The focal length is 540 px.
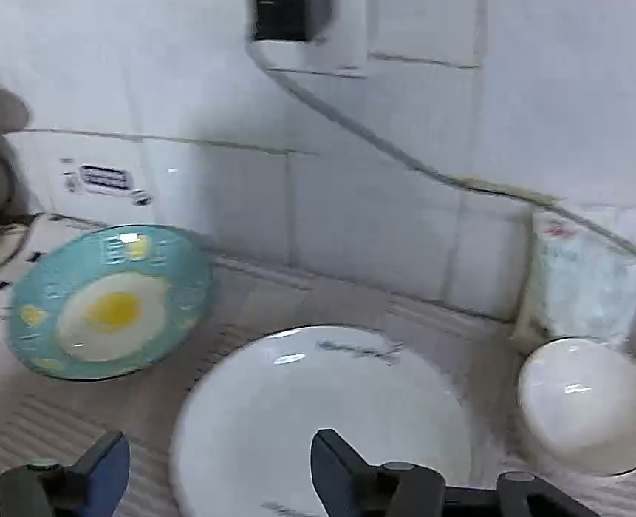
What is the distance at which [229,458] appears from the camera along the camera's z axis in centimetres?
33.5

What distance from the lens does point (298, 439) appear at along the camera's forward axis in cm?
34.9

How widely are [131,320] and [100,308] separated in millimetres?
38

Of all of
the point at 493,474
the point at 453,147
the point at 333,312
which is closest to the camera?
the point at 493,474

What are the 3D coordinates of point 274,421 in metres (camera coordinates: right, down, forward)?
(-0.028, 0.109, 0.356)

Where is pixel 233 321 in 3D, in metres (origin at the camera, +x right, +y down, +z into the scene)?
(-0.072, 0.054, 0.462)

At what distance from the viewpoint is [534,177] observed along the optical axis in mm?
387

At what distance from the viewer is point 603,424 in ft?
1.176

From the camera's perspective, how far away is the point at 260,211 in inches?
19.52

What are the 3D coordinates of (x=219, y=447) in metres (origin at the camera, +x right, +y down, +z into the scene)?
(-0.063, 0.124, 0.340)

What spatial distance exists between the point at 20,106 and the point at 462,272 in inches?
18.36

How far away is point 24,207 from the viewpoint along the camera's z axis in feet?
1.942

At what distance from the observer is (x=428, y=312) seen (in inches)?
18.52

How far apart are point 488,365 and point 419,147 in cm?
18.0

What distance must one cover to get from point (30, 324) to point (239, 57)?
298 mm

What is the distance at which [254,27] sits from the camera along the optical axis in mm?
303

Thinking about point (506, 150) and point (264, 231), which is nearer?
point (506, 150)

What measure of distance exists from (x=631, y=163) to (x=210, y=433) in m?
0.356

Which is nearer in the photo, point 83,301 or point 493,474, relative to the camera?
point 493,474

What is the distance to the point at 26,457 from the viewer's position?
351 millimetres

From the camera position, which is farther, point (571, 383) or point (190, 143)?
point (190, 143)

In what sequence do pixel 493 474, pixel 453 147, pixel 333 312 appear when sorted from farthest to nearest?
pixel 333 312 → pixel 453 147 → pixel 493 474

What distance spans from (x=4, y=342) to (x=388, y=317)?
0.351 meters
